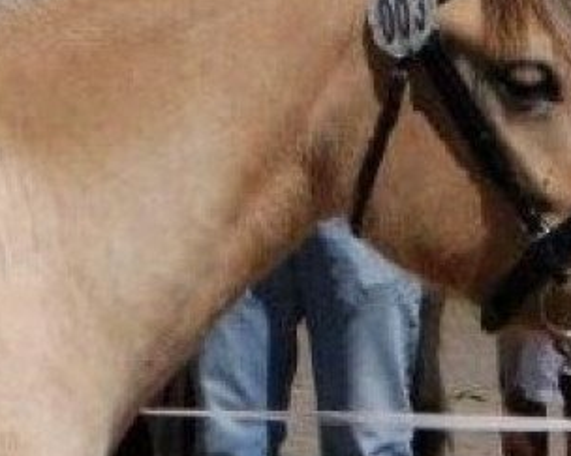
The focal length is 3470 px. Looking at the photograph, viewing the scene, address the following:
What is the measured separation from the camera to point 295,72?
16.8ft

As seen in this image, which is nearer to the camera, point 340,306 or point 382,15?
point 382,15

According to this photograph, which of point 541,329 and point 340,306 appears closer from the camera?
point 541,329

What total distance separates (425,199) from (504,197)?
12 cm

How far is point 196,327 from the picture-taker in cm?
518

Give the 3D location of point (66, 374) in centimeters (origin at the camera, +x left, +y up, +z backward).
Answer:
(31, -21, -491)

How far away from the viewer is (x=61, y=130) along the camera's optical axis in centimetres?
501

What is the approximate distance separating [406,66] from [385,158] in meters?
0.15

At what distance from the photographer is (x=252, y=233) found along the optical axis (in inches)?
204

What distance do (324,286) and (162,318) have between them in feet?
8.24

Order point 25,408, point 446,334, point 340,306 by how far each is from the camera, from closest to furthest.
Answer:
point 25,408 < point 340,306 < point 446,334

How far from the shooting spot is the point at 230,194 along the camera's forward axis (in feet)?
16.8

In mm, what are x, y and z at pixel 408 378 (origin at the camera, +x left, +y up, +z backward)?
(-281, -343, -7914)

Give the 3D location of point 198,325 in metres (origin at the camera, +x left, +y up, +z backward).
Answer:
(0.13, -0.15, -5.18)

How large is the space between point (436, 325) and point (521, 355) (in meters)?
1.79

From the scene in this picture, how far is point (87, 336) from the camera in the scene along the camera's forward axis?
497cm

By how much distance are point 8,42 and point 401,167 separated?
0.61 m

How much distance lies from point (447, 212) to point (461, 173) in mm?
64

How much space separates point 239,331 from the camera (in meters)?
7.68

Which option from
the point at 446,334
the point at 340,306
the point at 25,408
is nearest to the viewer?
the point at 25,408

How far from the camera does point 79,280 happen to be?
497 centimetres

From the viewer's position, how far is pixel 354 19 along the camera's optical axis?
512cm

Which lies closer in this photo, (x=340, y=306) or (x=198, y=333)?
(x=198, y=333)
